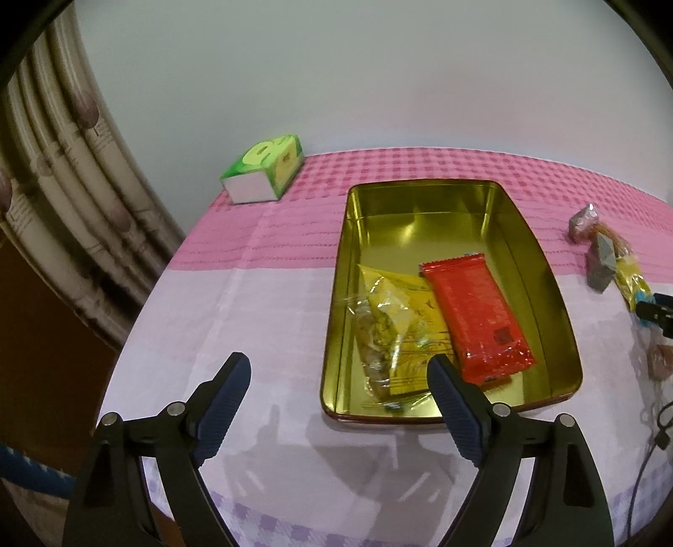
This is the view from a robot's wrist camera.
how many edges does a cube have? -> A cube has 12 edges.
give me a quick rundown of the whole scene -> A table with a pink and white checked cloth stands against a pale wall, with a curtain to the left. A gold-coloured tray with packets in it sits near the middle, a green and white box is behind it to the left, and some small wrapped items lie off to the right. Two dark gripper fingers reach in from the bottom.
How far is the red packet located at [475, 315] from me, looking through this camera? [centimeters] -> 16.7
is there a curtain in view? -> Yes, a curtain hangs on the left side.
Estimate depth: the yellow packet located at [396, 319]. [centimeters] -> 16.9
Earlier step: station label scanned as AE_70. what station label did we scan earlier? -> The scanned station label was AE_70.
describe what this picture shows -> A two-fingered gripper faces a table where a shiny metal tray holds a few wrapped packets, with other small items around it.
